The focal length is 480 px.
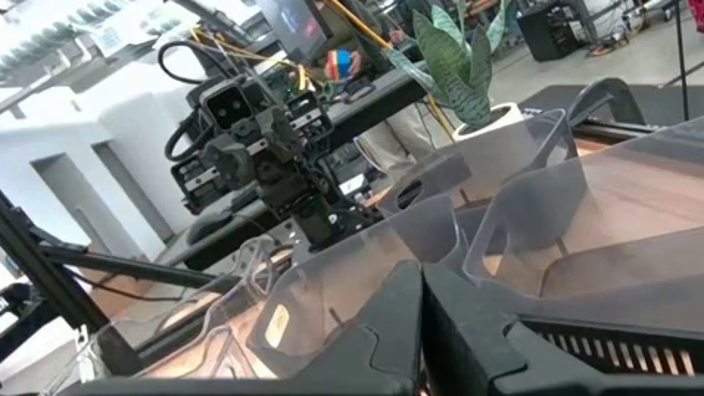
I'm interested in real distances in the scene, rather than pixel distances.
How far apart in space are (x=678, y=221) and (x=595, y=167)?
0.072 m

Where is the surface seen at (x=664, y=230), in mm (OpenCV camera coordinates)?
(242, 25, 353)

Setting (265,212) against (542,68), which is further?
(542,68)

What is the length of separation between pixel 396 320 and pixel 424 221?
39.8 cm

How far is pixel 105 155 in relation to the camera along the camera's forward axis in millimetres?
5108

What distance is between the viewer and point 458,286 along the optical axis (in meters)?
0.089

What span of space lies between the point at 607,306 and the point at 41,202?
546.1 centimetres

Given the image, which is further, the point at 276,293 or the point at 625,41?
the point at 625,41

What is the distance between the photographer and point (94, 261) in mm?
701

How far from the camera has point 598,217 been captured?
1.234 ft

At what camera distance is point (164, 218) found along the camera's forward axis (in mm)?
5473

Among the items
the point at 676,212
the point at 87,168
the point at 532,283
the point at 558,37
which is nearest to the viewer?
the point at 676,212

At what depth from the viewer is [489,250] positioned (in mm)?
353

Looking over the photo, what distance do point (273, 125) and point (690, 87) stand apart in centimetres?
281.9

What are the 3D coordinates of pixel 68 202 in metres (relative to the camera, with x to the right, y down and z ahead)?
(-2.810, 0.042, 4.862)

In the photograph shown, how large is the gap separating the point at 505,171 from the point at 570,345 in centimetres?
33.9

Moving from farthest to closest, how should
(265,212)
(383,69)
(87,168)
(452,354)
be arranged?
(87,168), (383,69), (265,212), (452,354)

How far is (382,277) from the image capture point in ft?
1.656

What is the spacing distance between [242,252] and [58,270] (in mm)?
396

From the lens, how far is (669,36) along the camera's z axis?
3.372 meters

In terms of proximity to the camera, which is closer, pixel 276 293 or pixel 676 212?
pixel 676 212

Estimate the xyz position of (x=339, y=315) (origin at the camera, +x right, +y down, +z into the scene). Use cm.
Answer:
(-1.3, 12.7, 51.8)

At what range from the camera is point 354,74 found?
1.438m
